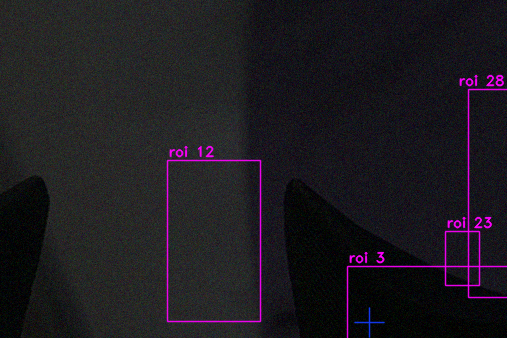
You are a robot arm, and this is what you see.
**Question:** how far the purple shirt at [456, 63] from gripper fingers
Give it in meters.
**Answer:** 0.146 metres

